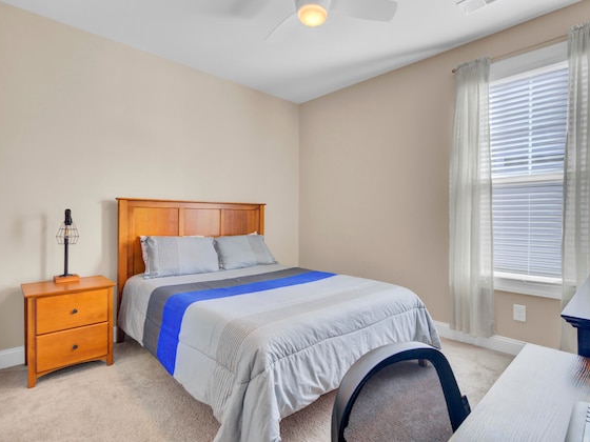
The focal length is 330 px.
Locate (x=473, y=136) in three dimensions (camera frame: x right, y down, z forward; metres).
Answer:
(1.53, -0.72, 2.73)

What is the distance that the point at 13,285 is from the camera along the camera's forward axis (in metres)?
2.57

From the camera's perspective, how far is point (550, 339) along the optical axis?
242cm

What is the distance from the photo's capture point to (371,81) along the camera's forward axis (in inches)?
143

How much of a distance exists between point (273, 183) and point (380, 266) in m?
1.72

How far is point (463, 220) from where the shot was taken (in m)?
2.78

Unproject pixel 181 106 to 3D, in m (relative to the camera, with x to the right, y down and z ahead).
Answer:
(-1.16, -1.18, 3.42)

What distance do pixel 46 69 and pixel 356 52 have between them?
2.60 m

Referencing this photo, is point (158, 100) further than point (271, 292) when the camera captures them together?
Yes

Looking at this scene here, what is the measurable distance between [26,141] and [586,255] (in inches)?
164

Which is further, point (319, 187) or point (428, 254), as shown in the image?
point (319, 187)

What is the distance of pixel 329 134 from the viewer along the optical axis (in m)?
4.10

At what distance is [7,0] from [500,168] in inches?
158

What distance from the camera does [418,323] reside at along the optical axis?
2.30 meters

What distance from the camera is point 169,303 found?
220cm

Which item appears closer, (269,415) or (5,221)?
(269,415)

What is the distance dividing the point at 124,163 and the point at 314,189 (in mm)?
2202

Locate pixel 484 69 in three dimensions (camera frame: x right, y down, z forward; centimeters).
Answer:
(160, -128, 271)

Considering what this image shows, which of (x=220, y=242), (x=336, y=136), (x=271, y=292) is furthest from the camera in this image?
(x=336, y=136)

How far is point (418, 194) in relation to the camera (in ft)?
10.5

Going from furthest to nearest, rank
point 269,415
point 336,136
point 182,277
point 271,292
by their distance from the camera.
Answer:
point 336,136 > point 182,277 > point 271,292 > point 269,415

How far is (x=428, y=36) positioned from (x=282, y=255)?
290 centimetres

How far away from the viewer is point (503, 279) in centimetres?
266
